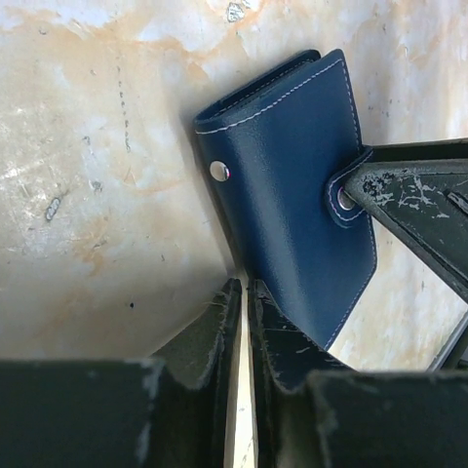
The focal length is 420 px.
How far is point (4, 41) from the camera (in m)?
0.089
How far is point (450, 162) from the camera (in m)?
0.148
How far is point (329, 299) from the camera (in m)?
0.175
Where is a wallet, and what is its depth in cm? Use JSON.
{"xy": [279, 134], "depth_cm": 13.6}
